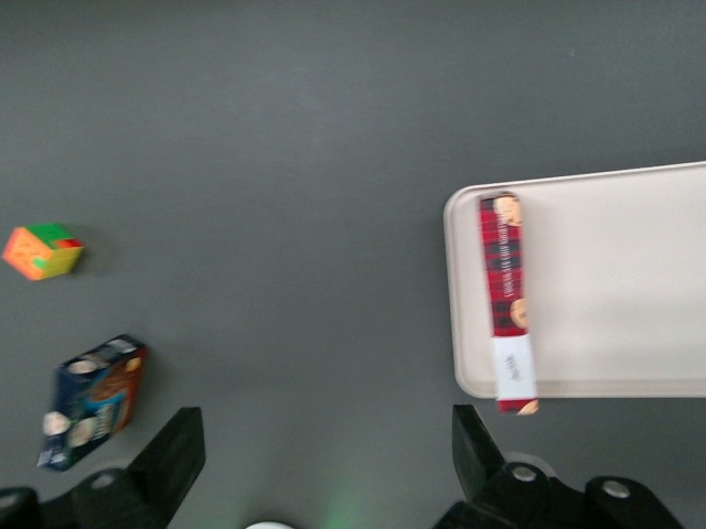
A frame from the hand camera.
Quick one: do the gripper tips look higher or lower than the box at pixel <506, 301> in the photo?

Lower

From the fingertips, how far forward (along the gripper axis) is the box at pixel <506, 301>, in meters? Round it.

0.27 meters

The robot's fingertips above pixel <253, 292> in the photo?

No

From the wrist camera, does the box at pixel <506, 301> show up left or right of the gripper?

Right

